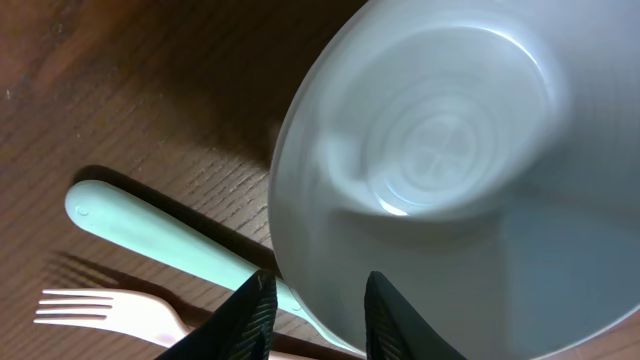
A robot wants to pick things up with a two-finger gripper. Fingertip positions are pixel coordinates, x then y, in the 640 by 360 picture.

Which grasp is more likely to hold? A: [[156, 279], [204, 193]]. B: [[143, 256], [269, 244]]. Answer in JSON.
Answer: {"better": "A", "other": "slips"}

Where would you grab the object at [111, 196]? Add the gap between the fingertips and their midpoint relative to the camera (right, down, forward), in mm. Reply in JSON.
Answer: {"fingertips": [[147, 269], [185, 190]], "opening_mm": 42, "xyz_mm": [-61, 21, 130]}

